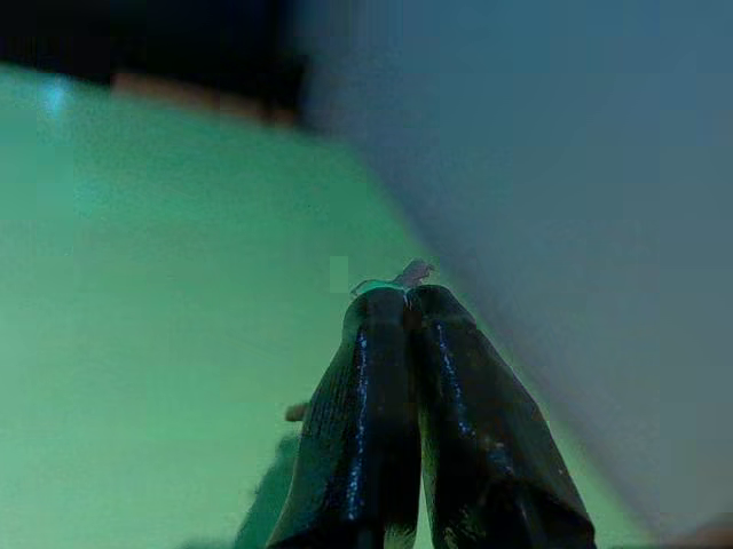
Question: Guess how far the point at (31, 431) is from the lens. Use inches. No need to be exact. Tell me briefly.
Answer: In this image, the depth of the point at (31, 431) is roughly 8 in.

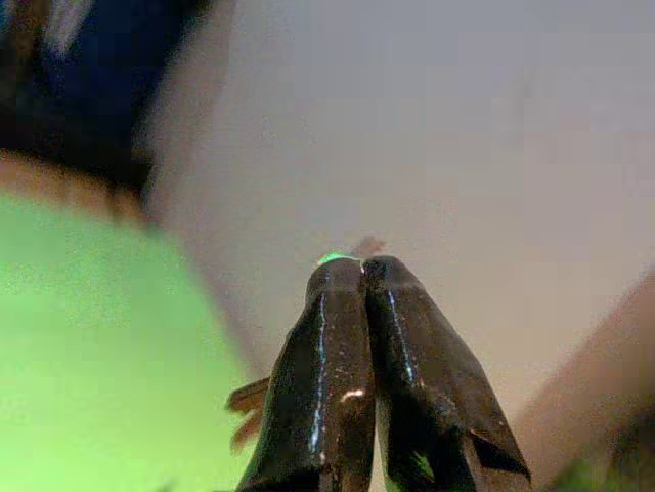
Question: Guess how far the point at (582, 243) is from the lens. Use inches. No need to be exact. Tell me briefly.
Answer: In this image, the depth of the point at (582, 243) is roughly 13 in.

